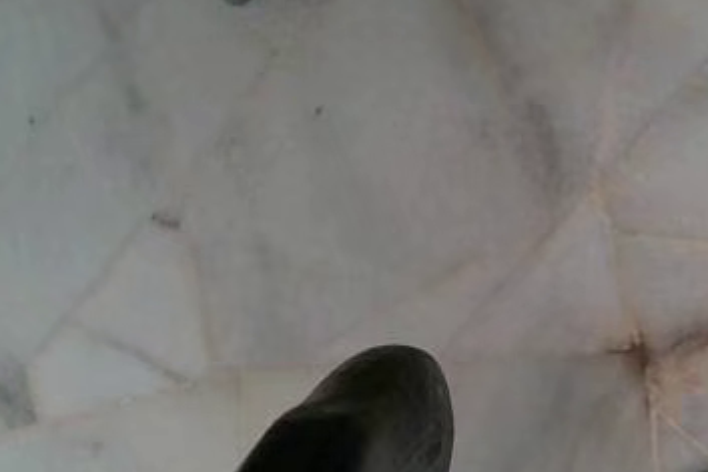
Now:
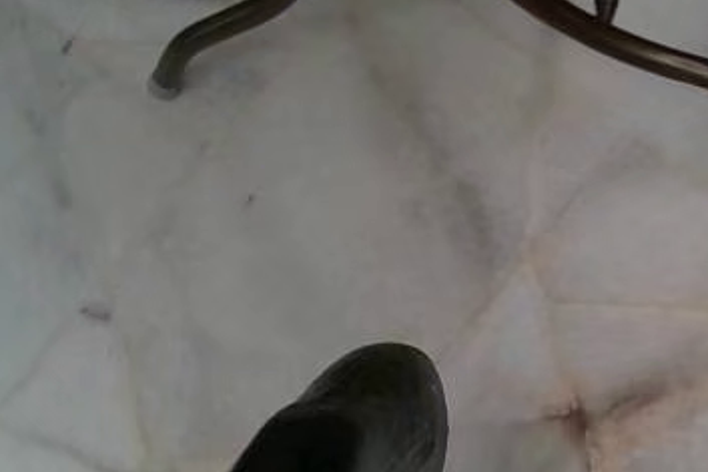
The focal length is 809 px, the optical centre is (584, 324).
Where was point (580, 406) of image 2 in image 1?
[643, 342]
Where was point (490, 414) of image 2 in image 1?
[551, 344]
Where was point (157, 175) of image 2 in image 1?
[226, 83]
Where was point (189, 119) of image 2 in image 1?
[259, 26]
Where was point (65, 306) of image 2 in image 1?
[136, 212]
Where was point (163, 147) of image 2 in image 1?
[233, 54]
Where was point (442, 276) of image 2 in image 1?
[508, 199]
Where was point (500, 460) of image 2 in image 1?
[558, 391]
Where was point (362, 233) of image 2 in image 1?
[428, 152]
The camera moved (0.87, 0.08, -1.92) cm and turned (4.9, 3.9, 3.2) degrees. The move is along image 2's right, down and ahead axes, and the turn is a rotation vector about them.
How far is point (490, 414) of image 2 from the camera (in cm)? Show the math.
Match in image 1: (551, 344)
Lens distortion: small
Corrected for the turn = (551, 344) rotated by (-4.9, -3.9, -3.2) degrees = (498, 417)
Parallax in x = 498 − 490 = 8 px, too small to triangulate
Estimated depth ≈ 68.5 cm
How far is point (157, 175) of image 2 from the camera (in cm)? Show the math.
Match in image 1: (226, 83)
Lens distortion: small
Corrected for the turn = (226, 83) rotated by (-4.9, -3.9, -3.2) degrees = (155, 172)
Parallax in y = 172 − 175 = -3 px, too small to triangulate
Estimated depth ≈ 79.4 cm
